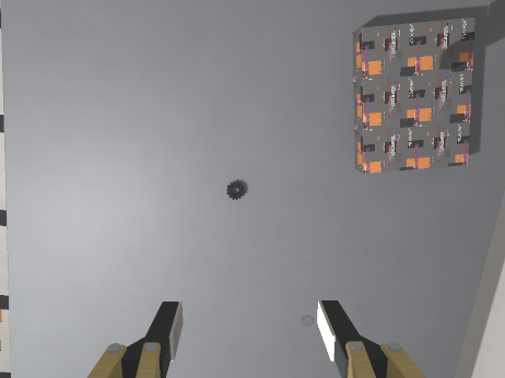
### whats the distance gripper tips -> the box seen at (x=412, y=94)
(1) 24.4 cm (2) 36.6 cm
(2)

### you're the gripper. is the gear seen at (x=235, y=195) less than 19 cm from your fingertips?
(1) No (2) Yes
(1)

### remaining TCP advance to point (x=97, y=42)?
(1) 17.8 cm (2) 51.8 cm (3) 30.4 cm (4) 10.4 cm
(3)

